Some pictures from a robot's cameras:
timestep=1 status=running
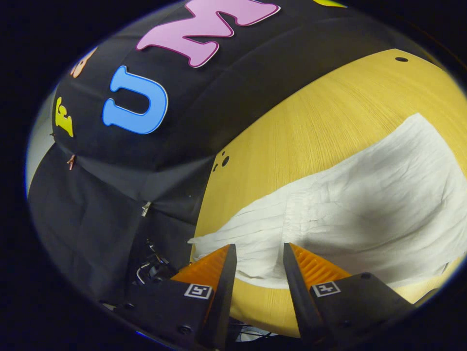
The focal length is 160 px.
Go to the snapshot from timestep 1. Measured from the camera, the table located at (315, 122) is 317 mm away.
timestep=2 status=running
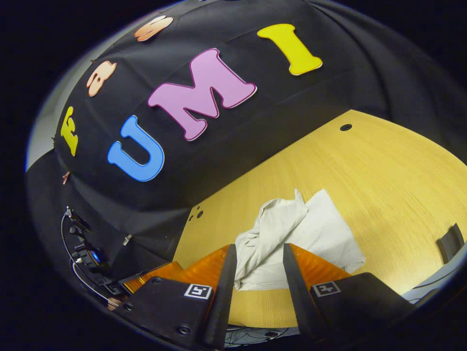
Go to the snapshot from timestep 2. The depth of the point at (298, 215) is 328 mm.
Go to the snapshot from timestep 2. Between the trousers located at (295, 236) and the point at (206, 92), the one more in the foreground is the trousers located at (295, 236).
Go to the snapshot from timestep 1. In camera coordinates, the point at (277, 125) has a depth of 446 mm.
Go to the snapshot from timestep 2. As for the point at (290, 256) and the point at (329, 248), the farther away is the point at (329, 248).
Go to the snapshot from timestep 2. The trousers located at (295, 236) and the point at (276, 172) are 328 mm apart.
